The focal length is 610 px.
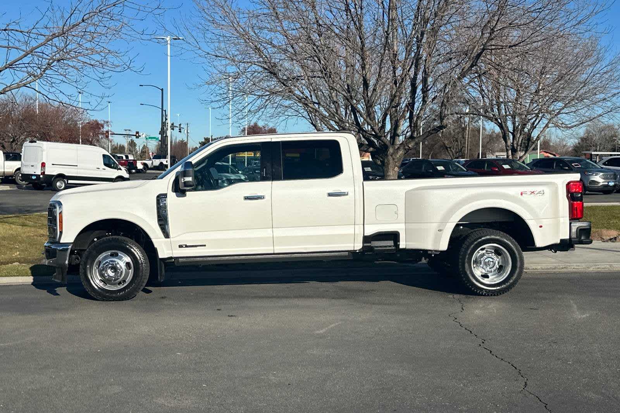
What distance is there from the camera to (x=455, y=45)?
11305 millimetres

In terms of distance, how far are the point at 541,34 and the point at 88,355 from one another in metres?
9.51

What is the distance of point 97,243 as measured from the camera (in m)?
7.53

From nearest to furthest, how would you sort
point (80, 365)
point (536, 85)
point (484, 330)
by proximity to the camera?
point (80, 365)
point (484, 330)
point (536, 85)

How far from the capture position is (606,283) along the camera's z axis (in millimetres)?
8773

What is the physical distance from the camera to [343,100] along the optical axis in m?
12.4

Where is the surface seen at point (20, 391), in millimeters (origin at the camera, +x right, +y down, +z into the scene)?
(-2189, 1402, 4613)

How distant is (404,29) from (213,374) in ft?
27.4

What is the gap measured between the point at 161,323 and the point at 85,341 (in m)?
0.90

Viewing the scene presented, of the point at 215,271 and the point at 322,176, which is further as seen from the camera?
the point at 215,271

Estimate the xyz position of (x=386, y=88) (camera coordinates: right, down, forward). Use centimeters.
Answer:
(151, -232, 1196)

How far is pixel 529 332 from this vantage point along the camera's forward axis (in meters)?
6.22

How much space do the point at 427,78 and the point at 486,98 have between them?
7.50 feet

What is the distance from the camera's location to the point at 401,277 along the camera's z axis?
30.6 ft

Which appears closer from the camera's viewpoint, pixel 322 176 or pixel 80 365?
pixel 80 365

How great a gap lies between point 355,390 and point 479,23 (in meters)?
8.38

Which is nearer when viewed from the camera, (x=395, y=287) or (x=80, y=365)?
(x=80, y=365)

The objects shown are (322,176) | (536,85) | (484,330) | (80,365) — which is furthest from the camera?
(536,85)

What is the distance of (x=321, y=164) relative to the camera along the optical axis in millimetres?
7797

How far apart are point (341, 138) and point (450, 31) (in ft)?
15.3

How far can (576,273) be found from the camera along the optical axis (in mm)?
9578

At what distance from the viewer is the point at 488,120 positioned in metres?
14.4

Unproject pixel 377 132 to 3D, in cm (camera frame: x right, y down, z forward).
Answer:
(134, -146, 1211)
